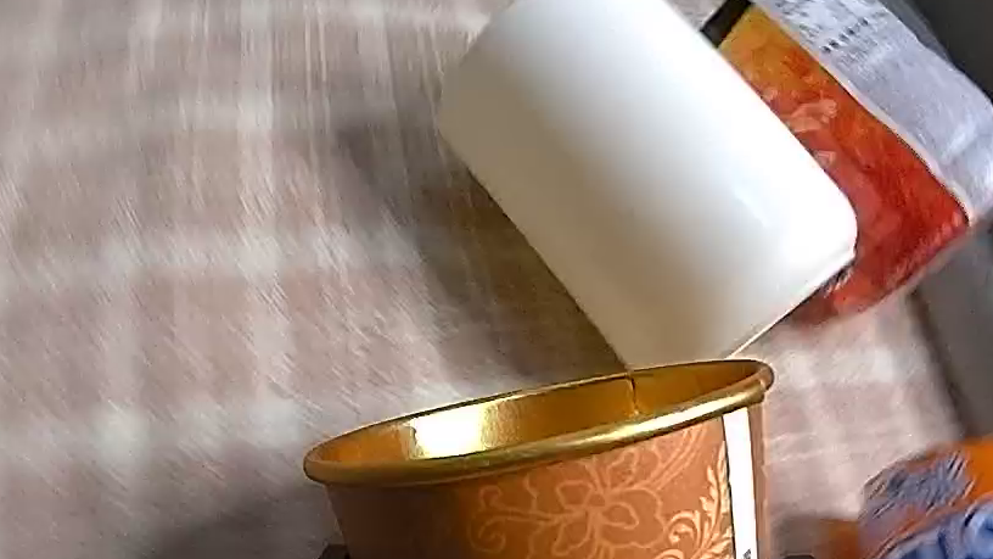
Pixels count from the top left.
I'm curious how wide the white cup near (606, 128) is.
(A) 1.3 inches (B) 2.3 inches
B
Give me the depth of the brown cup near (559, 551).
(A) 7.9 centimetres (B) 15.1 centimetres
A
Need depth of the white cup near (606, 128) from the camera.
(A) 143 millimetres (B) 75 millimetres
A
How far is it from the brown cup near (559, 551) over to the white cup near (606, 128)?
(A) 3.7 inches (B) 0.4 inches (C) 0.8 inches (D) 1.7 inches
A
